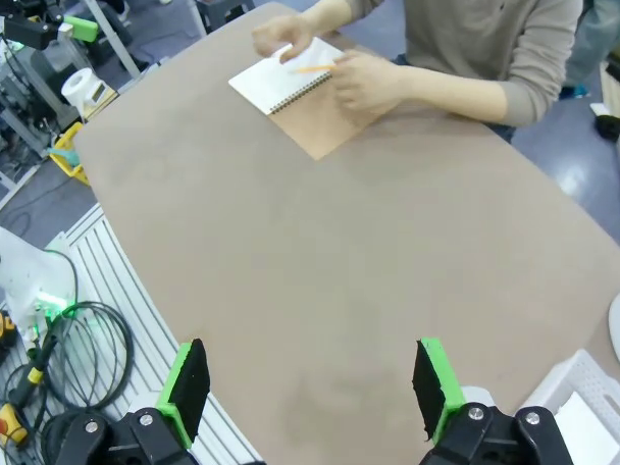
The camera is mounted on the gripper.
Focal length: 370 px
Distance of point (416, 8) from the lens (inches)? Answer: It's about 27.2 inches away.
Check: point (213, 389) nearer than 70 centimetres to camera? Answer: Yes.
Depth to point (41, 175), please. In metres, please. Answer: The camera is 1.903 metres from point (41, 175).
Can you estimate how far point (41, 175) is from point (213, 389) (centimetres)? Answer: Estimated: 221.9 centimetres.
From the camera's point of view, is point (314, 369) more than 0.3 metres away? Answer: Yes.
